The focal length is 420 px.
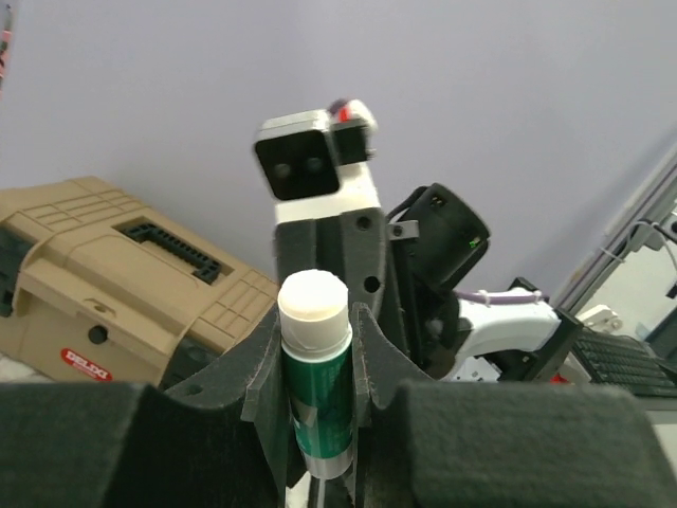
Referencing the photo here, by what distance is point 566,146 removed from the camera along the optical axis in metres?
0.677

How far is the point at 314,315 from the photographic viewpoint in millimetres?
97

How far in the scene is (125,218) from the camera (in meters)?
0.619

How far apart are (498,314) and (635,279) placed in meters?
2.638

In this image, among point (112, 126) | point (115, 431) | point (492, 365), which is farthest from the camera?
point (112, 126)

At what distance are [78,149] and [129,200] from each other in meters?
0.161

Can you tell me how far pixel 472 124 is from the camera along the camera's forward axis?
0.669m

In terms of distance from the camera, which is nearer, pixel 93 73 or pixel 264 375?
pixel 264 375

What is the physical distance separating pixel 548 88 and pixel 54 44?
2.583 feet

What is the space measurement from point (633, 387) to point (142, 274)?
758mm

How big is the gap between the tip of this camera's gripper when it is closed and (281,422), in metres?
0.055

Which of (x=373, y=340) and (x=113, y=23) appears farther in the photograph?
(x=113, y=23)

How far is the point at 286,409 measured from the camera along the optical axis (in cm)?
10.5

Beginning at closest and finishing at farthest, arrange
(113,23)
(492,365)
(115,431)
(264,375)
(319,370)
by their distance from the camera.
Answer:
(115,431) → (264,375) → (319,370) → (492,365) → (113,23)

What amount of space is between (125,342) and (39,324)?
0.145m

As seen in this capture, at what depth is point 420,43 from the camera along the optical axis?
625mm

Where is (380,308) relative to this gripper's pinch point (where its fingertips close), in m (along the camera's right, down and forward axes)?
(0.024, 0.003, 0.037)

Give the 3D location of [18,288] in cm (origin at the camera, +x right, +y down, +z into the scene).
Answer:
(-39.0, 3.5, 49.4)

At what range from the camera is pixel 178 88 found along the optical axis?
670mm

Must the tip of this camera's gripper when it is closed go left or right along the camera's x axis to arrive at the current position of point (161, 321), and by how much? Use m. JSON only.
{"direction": "left", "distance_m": 0.214}

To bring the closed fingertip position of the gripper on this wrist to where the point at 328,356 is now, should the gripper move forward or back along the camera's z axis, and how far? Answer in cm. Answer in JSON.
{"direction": "back", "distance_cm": 4.6}

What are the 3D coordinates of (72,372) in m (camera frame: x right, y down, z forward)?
(-0.370, 0.155, 0.562)

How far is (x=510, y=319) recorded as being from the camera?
0.423 meters

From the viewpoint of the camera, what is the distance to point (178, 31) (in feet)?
2.091

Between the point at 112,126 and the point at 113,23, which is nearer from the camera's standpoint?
the point at 113,23

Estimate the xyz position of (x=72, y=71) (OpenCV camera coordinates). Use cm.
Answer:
(-44.1, -30.7, 67.1)

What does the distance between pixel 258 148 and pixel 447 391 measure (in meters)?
0.199
